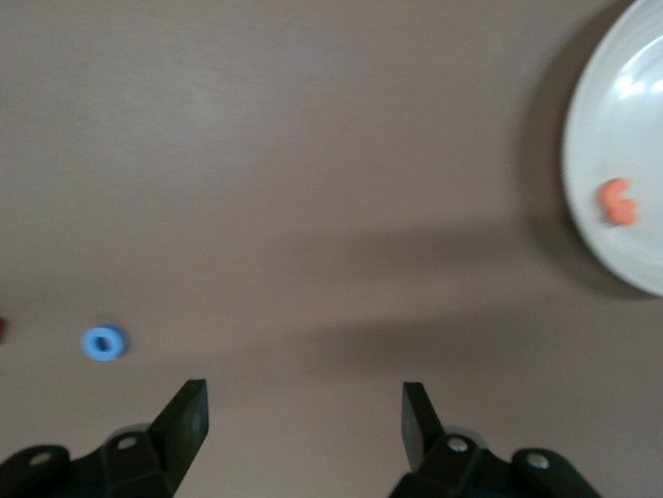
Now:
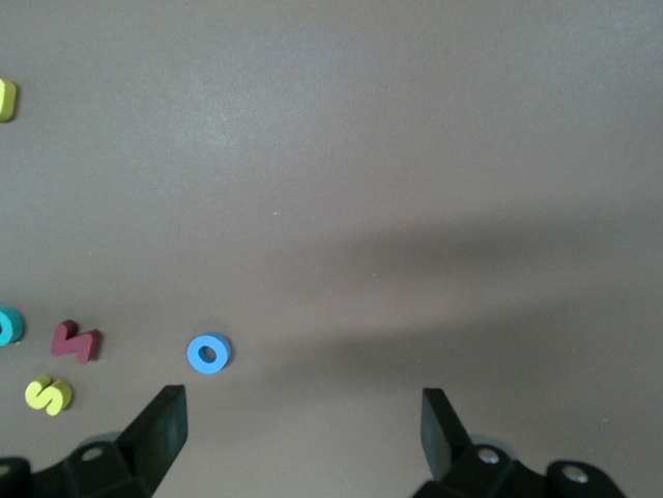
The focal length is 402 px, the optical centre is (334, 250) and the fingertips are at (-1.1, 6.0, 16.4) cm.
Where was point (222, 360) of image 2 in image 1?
[118, 350]
